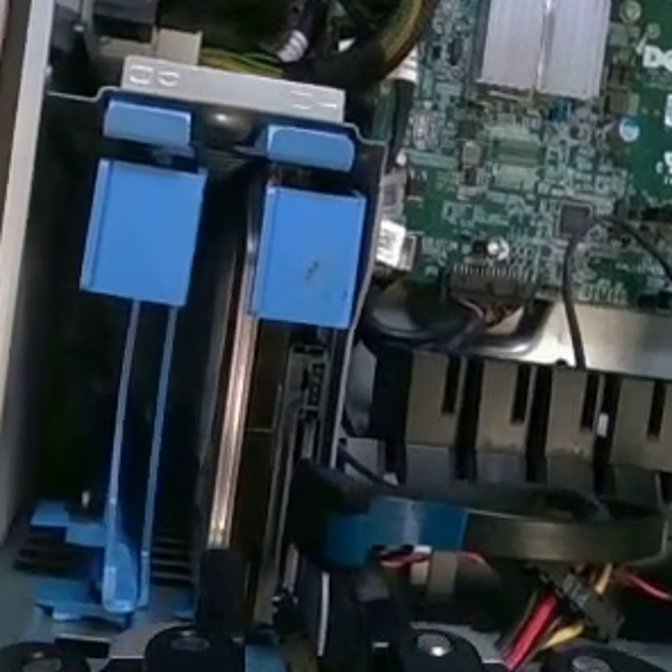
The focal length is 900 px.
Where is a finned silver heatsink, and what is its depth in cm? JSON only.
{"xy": [548, 19], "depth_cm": 31.4}
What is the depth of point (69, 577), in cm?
21.4
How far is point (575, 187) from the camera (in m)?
0.33
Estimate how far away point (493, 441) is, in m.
0.25
